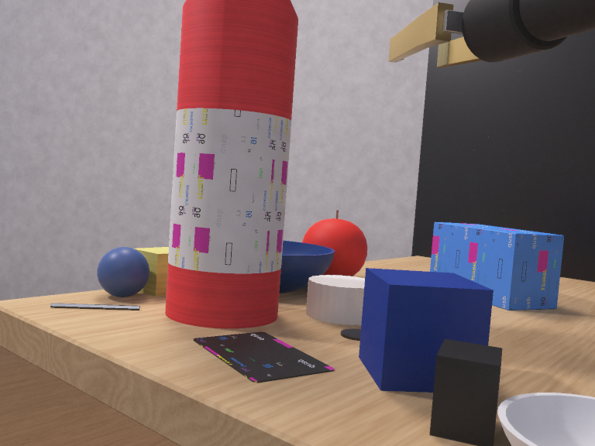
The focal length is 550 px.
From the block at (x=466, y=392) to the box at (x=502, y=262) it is 0.334 metres.
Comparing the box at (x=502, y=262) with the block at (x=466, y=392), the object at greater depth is the box.
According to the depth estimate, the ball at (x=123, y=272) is 0.455 metres from the camera.
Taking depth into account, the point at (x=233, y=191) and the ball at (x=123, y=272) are 0.133 metres apart.
